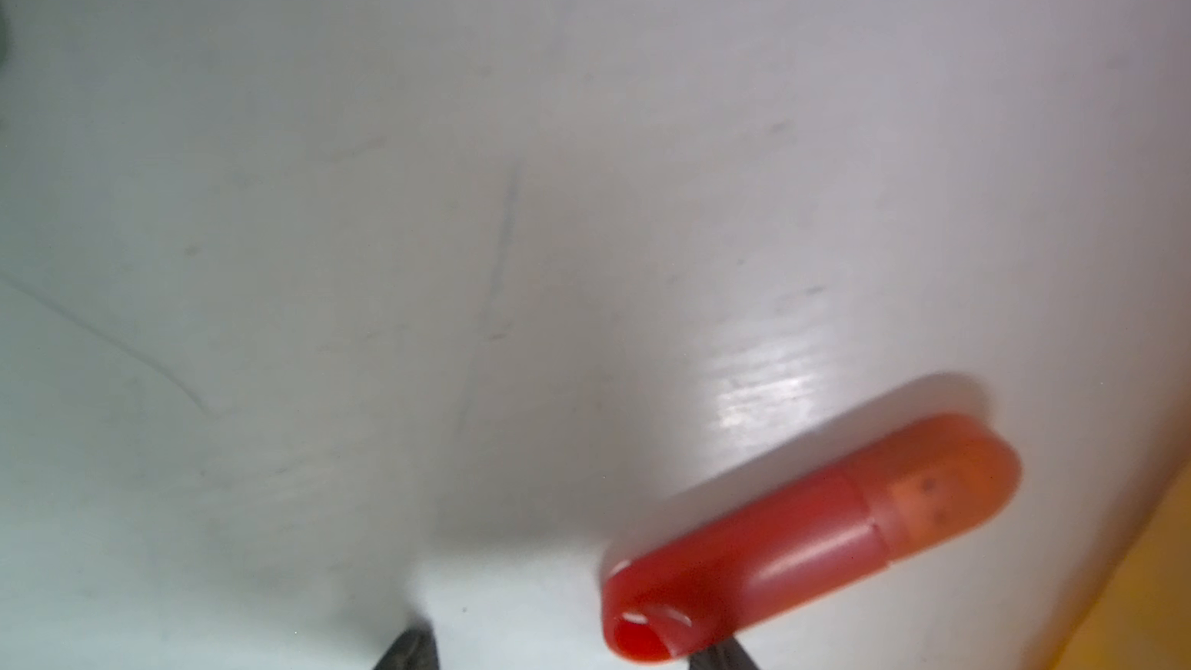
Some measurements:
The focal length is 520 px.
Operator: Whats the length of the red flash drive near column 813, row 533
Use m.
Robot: about 0.065 metres
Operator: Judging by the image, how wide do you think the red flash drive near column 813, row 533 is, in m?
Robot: about 0.017 metres
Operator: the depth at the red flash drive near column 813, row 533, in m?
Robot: about 0.075 metres
